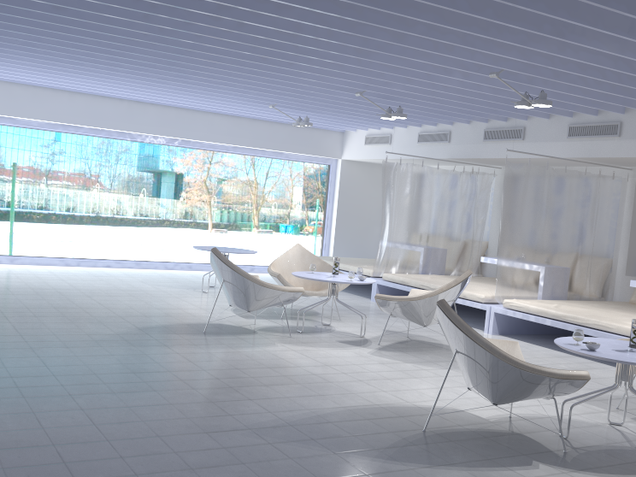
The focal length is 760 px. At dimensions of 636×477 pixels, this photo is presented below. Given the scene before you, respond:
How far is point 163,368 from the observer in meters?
5.24

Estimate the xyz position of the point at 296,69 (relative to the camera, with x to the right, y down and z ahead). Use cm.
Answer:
(-20, -159, 716)

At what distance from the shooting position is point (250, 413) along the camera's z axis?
4.33 metres

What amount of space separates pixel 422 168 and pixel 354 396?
579cm

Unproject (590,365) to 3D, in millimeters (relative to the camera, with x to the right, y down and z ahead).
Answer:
(2450, 1142, 6765)

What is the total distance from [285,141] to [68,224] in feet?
12.4

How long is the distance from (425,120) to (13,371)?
678 centimetres

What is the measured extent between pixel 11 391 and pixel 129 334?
77.3 inches

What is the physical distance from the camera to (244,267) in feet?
40.2

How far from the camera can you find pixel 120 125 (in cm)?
1095

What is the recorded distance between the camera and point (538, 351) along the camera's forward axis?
23.8 feet

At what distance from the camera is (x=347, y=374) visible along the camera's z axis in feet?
18.1

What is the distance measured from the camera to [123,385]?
4679 millimetres

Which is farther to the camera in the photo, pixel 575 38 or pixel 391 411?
pixel 575 38

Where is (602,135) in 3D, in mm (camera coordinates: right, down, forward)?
(3072, -1113, 8151)

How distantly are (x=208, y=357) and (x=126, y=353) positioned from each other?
1.94 feet

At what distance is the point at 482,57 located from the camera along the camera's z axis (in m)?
6.02

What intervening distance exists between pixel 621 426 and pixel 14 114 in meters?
8.62

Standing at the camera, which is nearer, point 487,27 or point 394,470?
point 394,470

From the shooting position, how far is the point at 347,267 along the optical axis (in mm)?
10632

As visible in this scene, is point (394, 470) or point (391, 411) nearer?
point (394, 470)

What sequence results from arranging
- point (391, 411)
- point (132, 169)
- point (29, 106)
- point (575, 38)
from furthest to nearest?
1. point (132, 169)
2. point (29, 106)
3. point (575, 38)
4. point (391, 411)

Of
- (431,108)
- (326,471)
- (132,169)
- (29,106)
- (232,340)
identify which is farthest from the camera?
(132,169)
